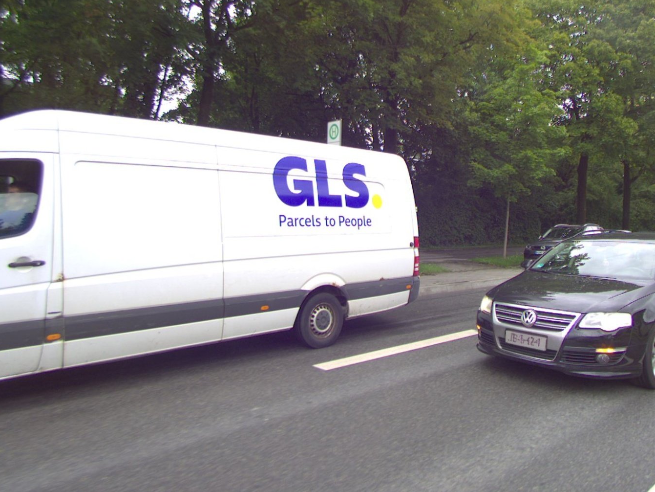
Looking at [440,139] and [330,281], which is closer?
[330,281]

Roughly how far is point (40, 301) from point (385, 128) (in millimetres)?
13204

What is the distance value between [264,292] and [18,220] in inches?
97.0

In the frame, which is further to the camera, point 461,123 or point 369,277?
point 461,123

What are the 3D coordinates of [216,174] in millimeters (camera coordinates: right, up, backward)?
(-1207, 756, -5328)

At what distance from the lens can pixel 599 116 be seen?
71.1 feet

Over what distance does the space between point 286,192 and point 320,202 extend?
50 cm

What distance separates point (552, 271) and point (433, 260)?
13.5 meters

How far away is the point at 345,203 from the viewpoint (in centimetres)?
640

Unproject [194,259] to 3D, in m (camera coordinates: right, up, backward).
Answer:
(-1.37, -0.14, -5.11)

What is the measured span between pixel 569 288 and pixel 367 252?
263 centimetres

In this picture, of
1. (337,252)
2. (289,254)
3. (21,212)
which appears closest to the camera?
(21,212)

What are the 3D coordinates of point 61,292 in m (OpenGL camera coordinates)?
(-2.31, -0.38, -4.33)

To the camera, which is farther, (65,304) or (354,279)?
(354,279)

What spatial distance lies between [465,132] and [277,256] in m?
16.2

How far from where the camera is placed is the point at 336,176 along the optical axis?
641 centimetres

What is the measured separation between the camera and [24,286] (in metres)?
4.19

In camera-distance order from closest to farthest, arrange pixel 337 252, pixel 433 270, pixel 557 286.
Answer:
pixel 557 286
pixel 337 252
pixel 433 270

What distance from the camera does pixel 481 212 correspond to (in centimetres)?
2877

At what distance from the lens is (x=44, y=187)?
457 centimetres

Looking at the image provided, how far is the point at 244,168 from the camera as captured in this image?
5535 mm

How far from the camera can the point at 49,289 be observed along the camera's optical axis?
428 cm

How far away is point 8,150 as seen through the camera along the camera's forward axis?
13.7ft
